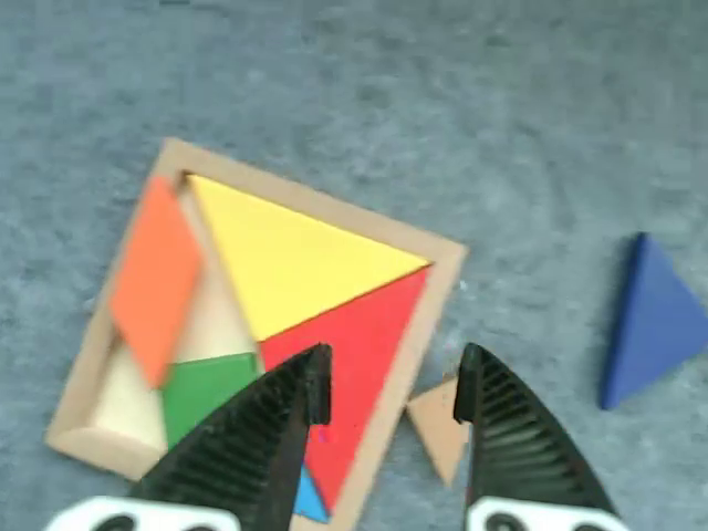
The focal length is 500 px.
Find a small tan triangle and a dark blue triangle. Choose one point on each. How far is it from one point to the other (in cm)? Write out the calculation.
Small tan triangle: pixel (446, 437), depth ≈ 18.3 cm
Dark blue triangle: pixel (662, 323), depth ≈ 17.8 cm
Offset across the image ≈ 8.7 cm
Depth offset = 18.3 - 17.8 = 0.5 cm
Straight-line distance = √(offset across the image² + depth offset²) = √(8.7² + 0.5²) = 8.7 cm
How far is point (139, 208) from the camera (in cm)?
19.9
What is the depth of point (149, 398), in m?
0.195
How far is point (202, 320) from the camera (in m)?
0.194
